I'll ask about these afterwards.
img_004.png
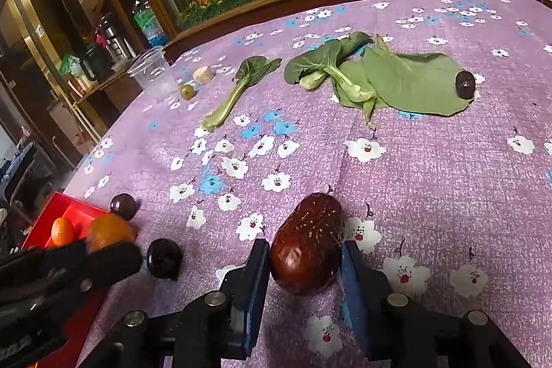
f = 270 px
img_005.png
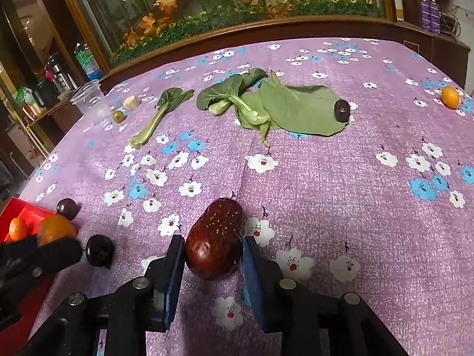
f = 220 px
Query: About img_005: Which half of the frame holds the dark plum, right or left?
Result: left
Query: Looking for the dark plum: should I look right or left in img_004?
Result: left
